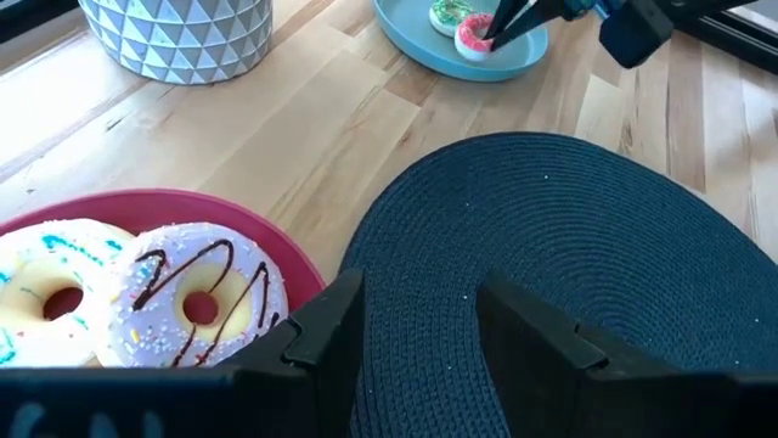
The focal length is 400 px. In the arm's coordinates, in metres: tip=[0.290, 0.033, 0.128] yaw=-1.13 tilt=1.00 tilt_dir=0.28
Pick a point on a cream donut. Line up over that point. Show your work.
Cream donut: pixel (185, 259)
Where the gripper would land: (358, 395)
Error right in the picture ≈ -0.088 m
Error up in the picture ≈ 0.041 m
Picture right, in the arm's axes = (cos(yaw), sin(yaw)) = (cos(-1.13), sin(-1.13)) = (0.427, -0.904)
Picture up, in the arm's axes = (-sin(yaw), cos(yaw)) = (0.904, 0.427)
Move = error right × picture right + error up × picture up = -0.088 × (0.427, -0.904) + 0.041 × (0.904, 0.427) = (-0.001, 0.097) m
Goal = tip + move = (0.290, 0.033) + (-0.001, 0.097) = (0.289, 0.130) m
Distance to move = √((-0.001)² + 0.097²) = 0.097 m
Lined up to begin with (within 0.02 m)? 0.097 ≥ 0.02, so no
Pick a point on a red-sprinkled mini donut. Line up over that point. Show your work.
Red-sprinkled mini donut: pixel (474, 48)
Where the gripper would land: (358, 395)
Error right in the picture ≈ 0.086 m
Error up in the picture ≈ 0.291 m
Picture right, in the arm's axes = (cos(yaw), sin(yaw)) = (cos(-1.13), sin(-1.13)) = (0.427, -0.904)
Picture up, in the arm's axes = (-sin(yaw), cos(yaw)) = (0.904, 0.427)
Move = error right × picture right + error up × picture up = 0.086 × (0.427, -0.904) + 0.291 × (0.904, 0.427) = (0.300, 0.047) m
Goal = tip + move = (0.290, 0.033) + (0.300, 0.047) = (0.590, 0.080) m
Distance to move = √(0.300² + 0.047²) = 0.304 m
Lined up to begin with (within 0.02 m)? 0.304 ≥ 0.02, so no
